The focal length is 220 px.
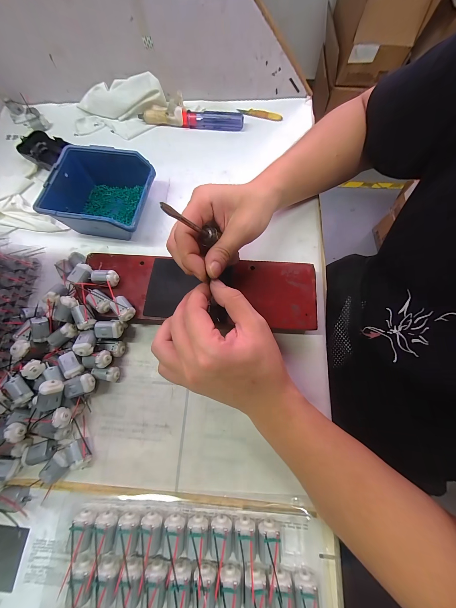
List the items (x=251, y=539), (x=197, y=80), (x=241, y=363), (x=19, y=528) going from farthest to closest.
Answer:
(x=197, y=80)
(x=19, y=528)
(x=251, y=539)
(x=241, y=363)

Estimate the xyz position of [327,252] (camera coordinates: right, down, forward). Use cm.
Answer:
(60.1, -31.0, 134.6)

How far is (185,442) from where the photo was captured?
0.242m

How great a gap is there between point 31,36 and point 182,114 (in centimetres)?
23.9

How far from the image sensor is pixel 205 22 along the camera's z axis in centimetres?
31.1

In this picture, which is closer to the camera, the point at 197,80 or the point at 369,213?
the point at 197,80

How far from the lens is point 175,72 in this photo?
1.212 feet

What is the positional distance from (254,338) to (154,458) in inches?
6.97

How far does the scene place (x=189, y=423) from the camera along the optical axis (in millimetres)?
249

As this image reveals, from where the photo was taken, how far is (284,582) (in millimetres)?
190

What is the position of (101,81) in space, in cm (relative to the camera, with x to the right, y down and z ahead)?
(-22.1, -38.8, 38.9)

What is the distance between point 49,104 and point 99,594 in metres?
0.708

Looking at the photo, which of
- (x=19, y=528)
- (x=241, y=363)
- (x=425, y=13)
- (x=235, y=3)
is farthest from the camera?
(x=425, y=13)

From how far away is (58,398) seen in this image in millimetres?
226

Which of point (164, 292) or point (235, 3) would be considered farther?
point (235, 3)

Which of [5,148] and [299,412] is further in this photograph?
[5,148]

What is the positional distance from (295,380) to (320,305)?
10.0 cm

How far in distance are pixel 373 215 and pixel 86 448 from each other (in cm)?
152.3

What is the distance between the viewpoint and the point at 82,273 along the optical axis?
26.6 cm

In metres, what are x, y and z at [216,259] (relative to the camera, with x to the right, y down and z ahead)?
(-0.011, -0.042, 0.207)

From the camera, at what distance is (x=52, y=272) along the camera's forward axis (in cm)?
31.6

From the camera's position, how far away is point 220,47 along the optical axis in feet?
1.088

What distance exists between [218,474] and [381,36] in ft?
5.434
